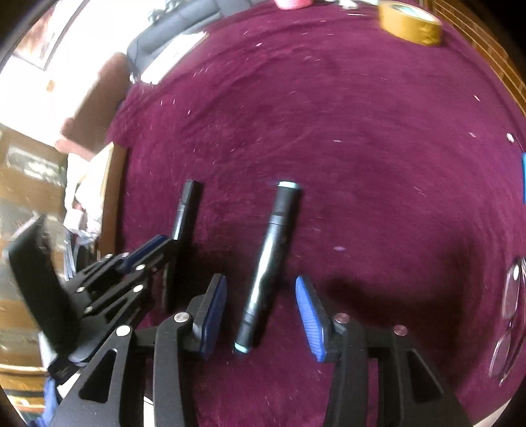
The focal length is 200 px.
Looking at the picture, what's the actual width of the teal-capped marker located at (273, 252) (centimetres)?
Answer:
Around 2.0 centimetres, I'd say.
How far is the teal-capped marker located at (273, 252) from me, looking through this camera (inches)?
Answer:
6.1 inches.
